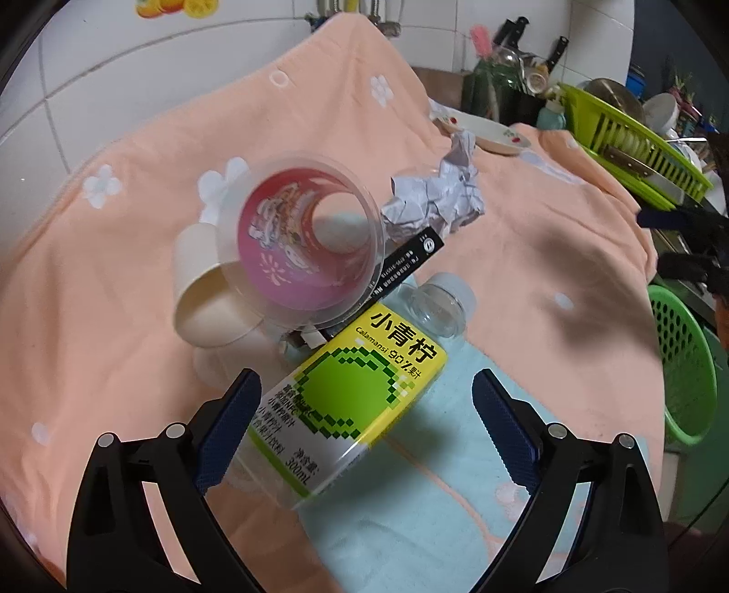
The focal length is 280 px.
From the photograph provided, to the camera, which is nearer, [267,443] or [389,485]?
[267,443]

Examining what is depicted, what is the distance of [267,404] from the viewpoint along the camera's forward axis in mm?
118

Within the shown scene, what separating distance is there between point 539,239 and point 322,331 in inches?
9.83

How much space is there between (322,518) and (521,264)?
0.256 metres

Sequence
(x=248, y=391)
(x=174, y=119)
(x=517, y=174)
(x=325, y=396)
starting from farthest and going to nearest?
(x=517, y=174)
(x=174, y=119)
(x=325, y=396)
(x=248, y=391)

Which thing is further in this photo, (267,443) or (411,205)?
(411,205)

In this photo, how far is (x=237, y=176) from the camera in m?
0.246

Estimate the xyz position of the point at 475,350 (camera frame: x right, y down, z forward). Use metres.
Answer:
(0.076, 0.039, 0.185)

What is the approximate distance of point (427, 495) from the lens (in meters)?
0.126

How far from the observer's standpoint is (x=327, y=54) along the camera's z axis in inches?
10.17

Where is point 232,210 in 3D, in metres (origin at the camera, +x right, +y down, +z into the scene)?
(-0.076, -0.047, 0.141)

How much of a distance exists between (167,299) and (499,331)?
26.8 cm

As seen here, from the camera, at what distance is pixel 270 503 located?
12.0 centimetres

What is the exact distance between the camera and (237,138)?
23.4 cm

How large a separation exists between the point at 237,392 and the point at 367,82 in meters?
0.385

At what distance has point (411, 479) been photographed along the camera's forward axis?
13.3cm

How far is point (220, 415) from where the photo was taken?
0.244ft

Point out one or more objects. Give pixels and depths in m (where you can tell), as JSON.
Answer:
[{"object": "yellow-labelled bottle", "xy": [360, 402], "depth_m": 0.121}, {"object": "green basket", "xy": [684, 365]}]
